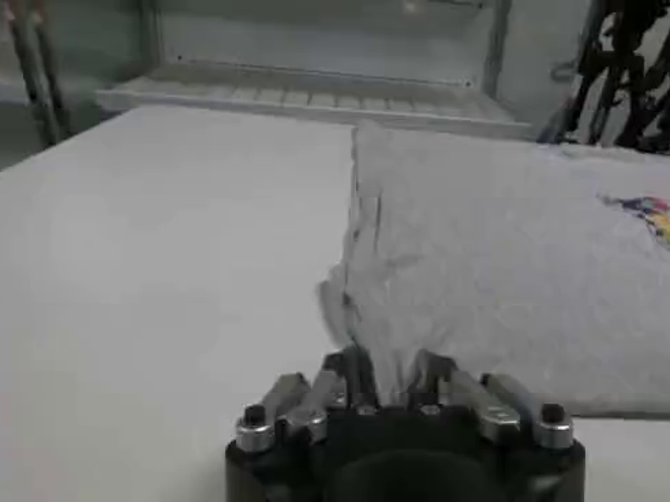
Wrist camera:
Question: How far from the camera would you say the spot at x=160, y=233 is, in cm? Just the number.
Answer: 29.7

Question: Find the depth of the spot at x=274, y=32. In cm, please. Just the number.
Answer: 121.6

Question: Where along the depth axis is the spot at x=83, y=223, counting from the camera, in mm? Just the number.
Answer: 303

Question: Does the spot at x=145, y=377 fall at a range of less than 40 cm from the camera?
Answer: yes

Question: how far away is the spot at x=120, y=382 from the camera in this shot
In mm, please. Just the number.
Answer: 198

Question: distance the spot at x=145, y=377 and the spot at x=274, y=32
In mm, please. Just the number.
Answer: 1201

